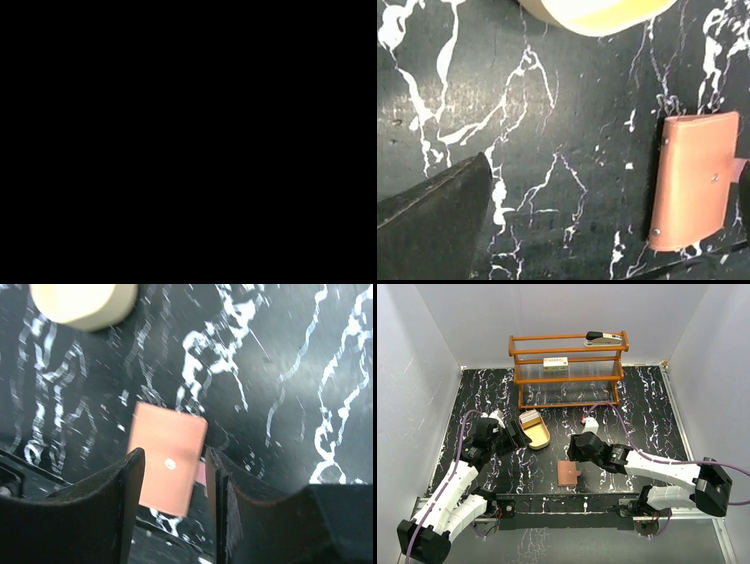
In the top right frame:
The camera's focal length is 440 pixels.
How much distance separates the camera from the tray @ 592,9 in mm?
The distance from the camera to the tray @ 592,9 comes out to 243 millimetres.
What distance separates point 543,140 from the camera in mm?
The distance from the camera to point 543,140 comes out to 273 millimetres.
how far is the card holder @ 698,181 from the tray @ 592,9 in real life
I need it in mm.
A string stretched from the tray @ 592,9 to the card holder @ 698,181 would measure 161 millimetres.
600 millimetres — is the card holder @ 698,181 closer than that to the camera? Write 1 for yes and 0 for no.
1
